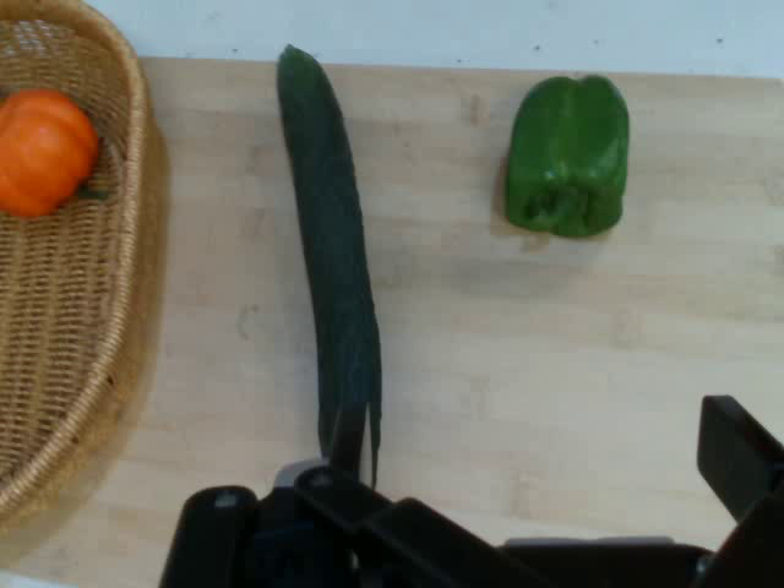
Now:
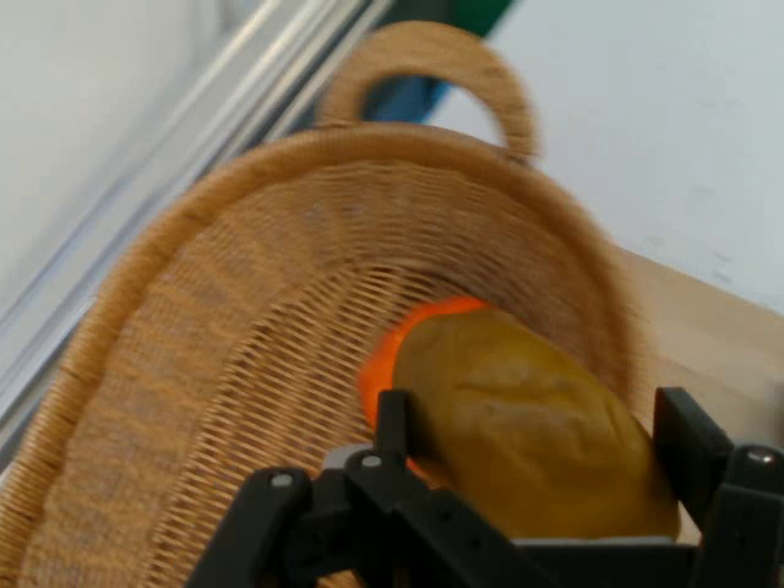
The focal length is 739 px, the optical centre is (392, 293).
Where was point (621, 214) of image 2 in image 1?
[168, 46]
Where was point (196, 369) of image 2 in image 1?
out of view
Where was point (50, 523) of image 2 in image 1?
out of view
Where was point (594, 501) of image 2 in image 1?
out of view
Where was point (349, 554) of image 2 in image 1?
moved
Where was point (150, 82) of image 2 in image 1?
out of view
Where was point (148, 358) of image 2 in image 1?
out of view
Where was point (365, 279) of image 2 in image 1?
out of view
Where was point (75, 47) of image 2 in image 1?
out of view
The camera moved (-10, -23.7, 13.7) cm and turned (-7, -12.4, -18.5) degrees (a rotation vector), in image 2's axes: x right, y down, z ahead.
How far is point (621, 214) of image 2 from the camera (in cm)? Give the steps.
Match in image 1: (168, 46)
Lens distortion: small
With the camera's turn undone = (168, 46) rotated by (7, 12.4, 18.5) degrees = (430, -84)
Shift in y = -84 − 214 = -298 px
Pixels from centre = -84 − 293 = -377 px
Depth = (focal length × move down − pixels from centre × move ahead) / shift = (739 × (-23.7) − (-377) × 13.7) / (-298) = (-17514.3 − (-5164.9)) / (-298) = -12349.4 / (-298) = 41.4 cm
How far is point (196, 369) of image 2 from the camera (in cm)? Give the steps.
Match in image 1: out of view, so can't triangulate
Depth by eye ≈ 39.8 cm
